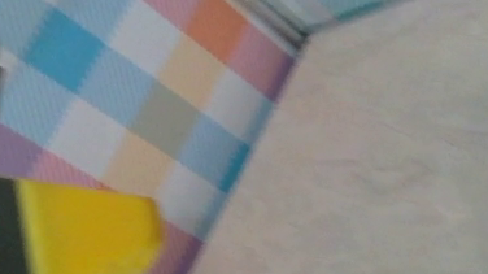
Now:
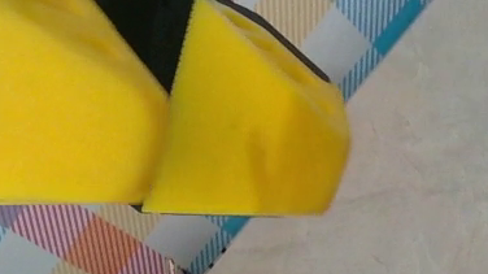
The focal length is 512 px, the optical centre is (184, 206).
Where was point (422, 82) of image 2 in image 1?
[261, 216]
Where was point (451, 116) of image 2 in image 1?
[288, 243]
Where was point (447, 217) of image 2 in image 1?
out of view
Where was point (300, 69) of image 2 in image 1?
moved
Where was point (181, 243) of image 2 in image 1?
out of view
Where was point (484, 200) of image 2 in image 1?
out of view
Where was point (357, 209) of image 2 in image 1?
out of view
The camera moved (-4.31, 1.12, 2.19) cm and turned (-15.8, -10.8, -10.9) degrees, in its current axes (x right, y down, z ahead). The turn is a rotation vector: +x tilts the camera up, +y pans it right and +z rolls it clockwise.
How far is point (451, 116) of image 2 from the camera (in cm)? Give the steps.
In image 1: (288, 243)
Lens distortion: small
Corrected for the turn = (288, 243) rotated by (15.8, 10.8, 10.9) degrees = (400, 129)
Shift in x = 400 - 451 = -51 px
Pixels from centre = 400 - 184 = 216 px
Depth = (focal length × move right - pixels from centre × move ahead) / shift = (512 × (-4.31) - 216 × 2.19) / (-51) = (-2206.72 - 473.04) / (-51) = -2679.76 / (-51) = 52.5 cm
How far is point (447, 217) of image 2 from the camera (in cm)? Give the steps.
In image 1: out of view, so can't triangulate
Depth ≈ 45.2 cm
